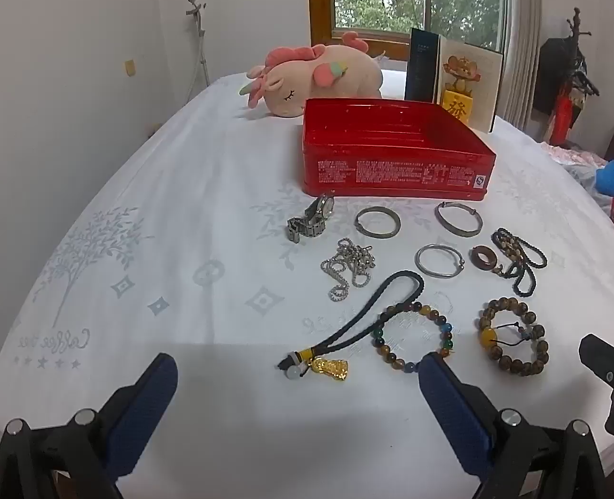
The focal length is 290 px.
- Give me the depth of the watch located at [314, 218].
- 30.9 cm
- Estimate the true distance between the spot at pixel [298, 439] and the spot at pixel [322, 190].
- 27.1 cm
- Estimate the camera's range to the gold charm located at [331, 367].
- 19.4 cm
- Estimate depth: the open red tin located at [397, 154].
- 31.0 cm
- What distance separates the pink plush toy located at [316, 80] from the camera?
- 51.3 cm
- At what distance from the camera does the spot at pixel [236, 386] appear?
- 18.8 cm
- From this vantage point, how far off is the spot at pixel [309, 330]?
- 22.1 cm
